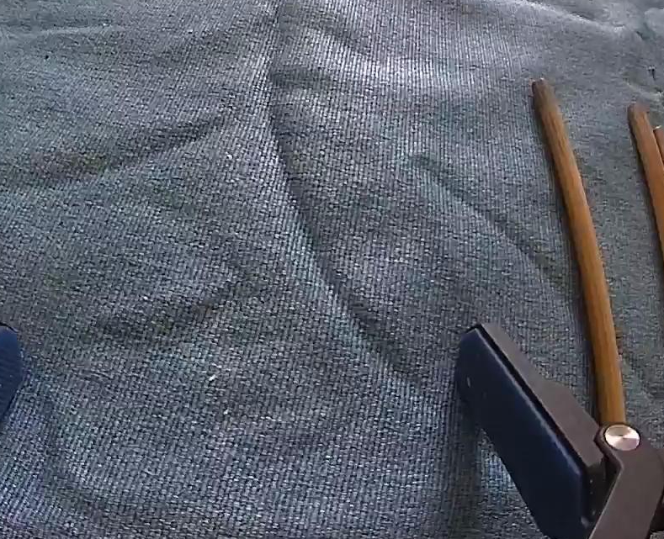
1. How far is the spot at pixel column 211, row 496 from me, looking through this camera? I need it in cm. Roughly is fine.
The depth is 10 cm.
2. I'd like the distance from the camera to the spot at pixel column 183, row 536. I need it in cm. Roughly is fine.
Roughly 10 cm.
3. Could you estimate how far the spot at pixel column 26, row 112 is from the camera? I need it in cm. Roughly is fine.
About 13 cm from the camera.
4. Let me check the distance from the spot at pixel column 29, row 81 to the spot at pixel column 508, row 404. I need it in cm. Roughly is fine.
~16 cm
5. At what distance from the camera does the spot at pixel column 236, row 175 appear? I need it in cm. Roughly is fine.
Estimated at 13 cm.
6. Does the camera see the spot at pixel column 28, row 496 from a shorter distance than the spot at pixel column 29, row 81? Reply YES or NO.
YES
